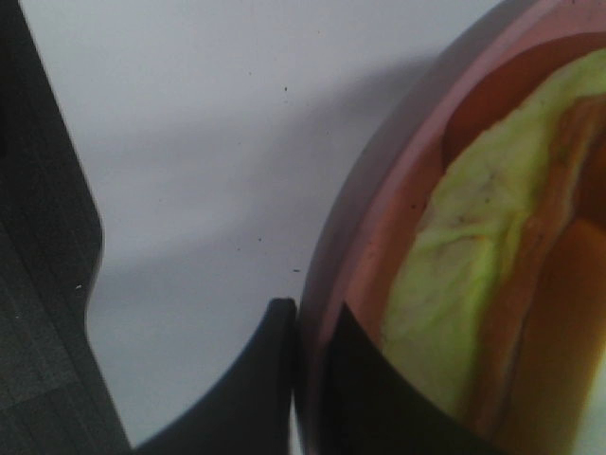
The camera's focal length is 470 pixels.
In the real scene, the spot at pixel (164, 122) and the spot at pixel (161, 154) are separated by 0.6 inches, point to point.
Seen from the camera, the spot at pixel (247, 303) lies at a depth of 10.5 inches.
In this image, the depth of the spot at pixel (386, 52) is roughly 9.8 inches.
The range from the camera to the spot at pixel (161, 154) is 8.9 inches.
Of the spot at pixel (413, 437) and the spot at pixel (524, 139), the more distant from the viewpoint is the spot at pixel (524, 139).
